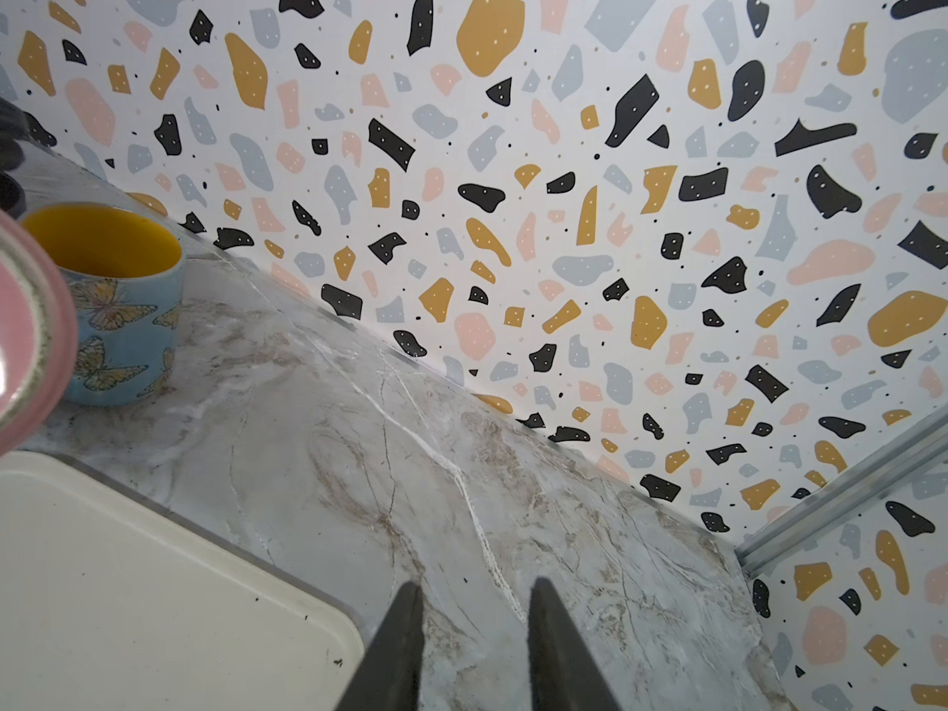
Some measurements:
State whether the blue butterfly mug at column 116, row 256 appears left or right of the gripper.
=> left
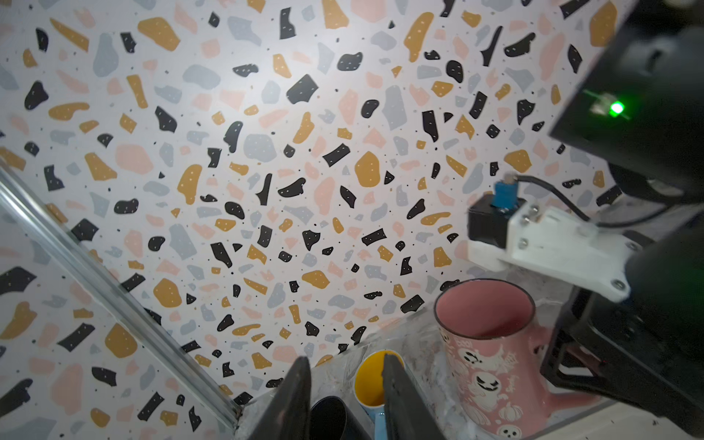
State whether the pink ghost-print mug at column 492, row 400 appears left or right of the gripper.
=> right
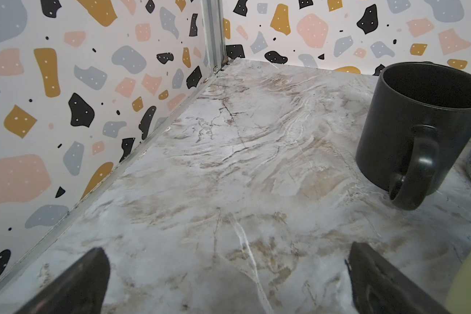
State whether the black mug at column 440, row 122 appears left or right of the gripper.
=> right
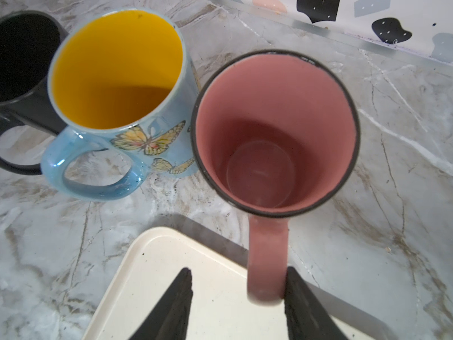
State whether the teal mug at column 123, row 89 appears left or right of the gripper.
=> left
